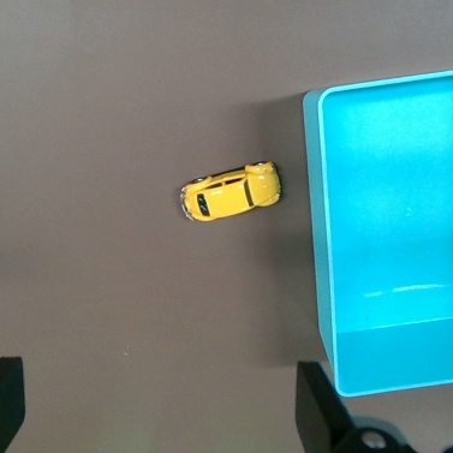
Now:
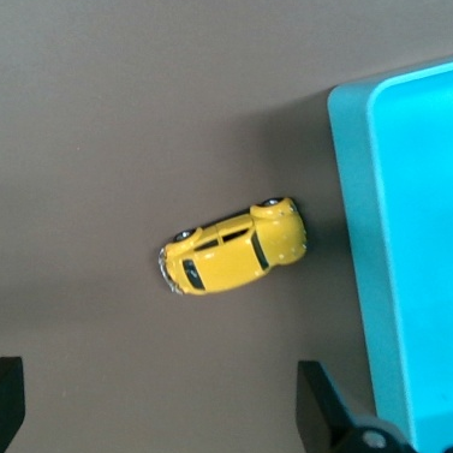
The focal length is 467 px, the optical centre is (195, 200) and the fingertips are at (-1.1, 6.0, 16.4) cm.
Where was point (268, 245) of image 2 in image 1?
[254, 191]
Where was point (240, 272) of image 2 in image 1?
[234, 207]
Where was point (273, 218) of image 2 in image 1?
[259, 173]
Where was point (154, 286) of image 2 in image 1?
[174, 213]
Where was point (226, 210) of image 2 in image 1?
[229, 166]
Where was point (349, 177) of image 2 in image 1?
[310, 153]
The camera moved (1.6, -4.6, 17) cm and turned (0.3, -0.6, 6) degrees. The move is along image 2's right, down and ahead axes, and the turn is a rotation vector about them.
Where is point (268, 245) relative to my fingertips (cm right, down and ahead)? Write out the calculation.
Match in image 1: (254, 191)
Lens distortion: small
Corrected for the turn = (254, 191) rotated by (-0.3, 0.6, -6) degrees = (258, 187)
Shift in y = 187 - 245 = -58 px
Pixels from centre = 187 - 200 = -13 px
Depth = (focal length * move down - pixels from centre * move ahead) / shift = (467 * (-4.6) - (-13) * 17) / (-58) = (-2148.2 - (-221)) / (-58) = -1927.2 / (-58) = 33.2 cm
Right of the camera = (x - centre x) * depth / focal length = (268 - 195) * 33.2 / 467 = 5.2 cm
Down from the camera = (y - centre y) * depth / focal length = (245 - 200) * 33.2 / 467 = 3.2 cm
Offset = (right, down, depth) - fingertips = (5.2, 3.2, 33.2) - (-1.1, 6.0, 16.4) = (6.3, -2.8, 16.8) cm
If I closed now, would that point be between the fingertips? no
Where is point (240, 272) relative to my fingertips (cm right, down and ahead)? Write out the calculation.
Match in image 1: (234, 207)
Lens distortion: small
Corrected for the turn = (234, 207) rotated by (-0.3, 0.6, -6) degrees = (240, 205)
Shift in y = 205 - 272 = -67 px
Pixels from centre = 205 - 200 = 5 px
Depth = (focal length * move down - pixels from centre * move ahead) / shift = (467 * (-4.6) - 5 * 17) / (-67) = (-2148.2 - 85) / (-67) = -2233.2 / (-67) = 33.3 cm
Right of the camera = (x - centre x) * depth / focal length = (240 - 195) * 33.3 / 467 = 3.2 cm
Down from the camera = (y - centre y) * depth / focal length = (272 - 200) * 33.3 / 467 = 5.1 cm
Offset = (right, down, depth) - fingertips = (3.2, 5.1, 33.3) - (-1.1, 6.0, 16.4) = (4.3, -0.9, 16.9) cm
If I closed now, would that point be between the fingertips? no
